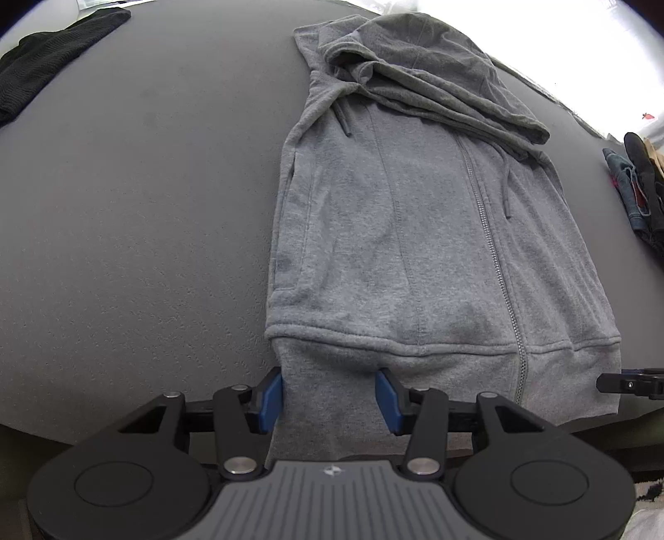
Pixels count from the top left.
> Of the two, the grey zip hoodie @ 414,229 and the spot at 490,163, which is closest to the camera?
The grey zip hoodie @ 414,229
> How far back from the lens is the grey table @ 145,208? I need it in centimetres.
18.0 cm
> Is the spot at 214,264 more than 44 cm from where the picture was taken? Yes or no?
No
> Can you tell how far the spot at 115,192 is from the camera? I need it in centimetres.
17.7 cm
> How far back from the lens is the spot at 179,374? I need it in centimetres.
15.5 cm
